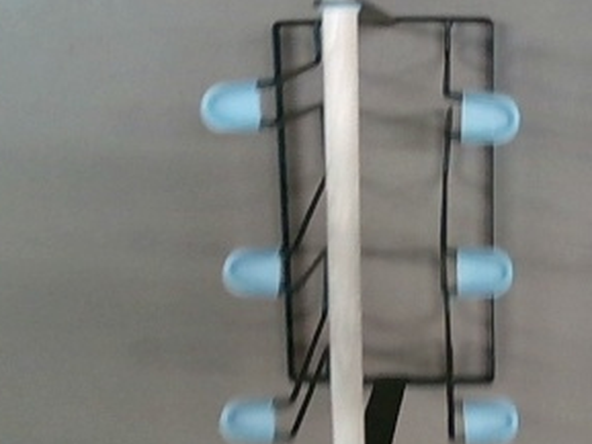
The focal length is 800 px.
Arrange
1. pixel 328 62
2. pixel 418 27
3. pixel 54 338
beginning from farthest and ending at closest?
1. pixel 54 338
2. pixel 418 27
3. pixel 328 62

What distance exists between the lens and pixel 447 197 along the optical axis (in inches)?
19.01

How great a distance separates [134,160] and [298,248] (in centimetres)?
11.7

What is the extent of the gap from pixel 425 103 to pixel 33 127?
0.811 feet

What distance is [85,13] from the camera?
509 millimetres

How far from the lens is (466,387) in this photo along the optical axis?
1.660 ft

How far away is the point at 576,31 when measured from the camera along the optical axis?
1.461 ft

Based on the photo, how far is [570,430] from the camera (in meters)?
0.50

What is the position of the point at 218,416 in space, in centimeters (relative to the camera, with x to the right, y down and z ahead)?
(-5.0, 12.9, 54.7)

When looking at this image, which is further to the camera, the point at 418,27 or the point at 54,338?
the point at 54,338

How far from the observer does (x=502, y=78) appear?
46.1 cm

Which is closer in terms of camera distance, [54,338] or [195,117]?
[195,117]

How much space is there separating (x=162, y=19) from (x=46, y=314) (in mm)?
209

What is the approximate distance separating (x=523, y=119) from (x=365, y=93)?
9.7cm

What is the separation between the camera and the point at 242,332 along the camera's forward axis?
53.1 cm

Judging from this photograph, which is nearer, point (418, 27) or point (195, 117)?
point (418, 27)

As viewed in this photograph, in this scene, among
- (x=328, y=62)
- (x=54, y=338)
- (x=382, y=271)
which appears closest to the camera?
(x=328, y=62)

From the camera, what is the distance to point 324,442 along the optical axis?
0.54 metres

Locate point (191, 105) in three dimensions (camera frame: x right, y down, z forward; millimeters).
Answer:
(-63, -72, 507)

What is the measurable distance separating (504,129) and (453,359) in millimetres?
219

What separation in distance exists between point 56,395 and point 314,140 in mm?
249

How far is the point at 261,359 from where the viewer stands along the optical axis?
532 millimetres

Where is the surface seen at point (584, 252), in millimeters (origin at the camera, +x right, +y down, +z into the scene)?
(178, 19, 471)
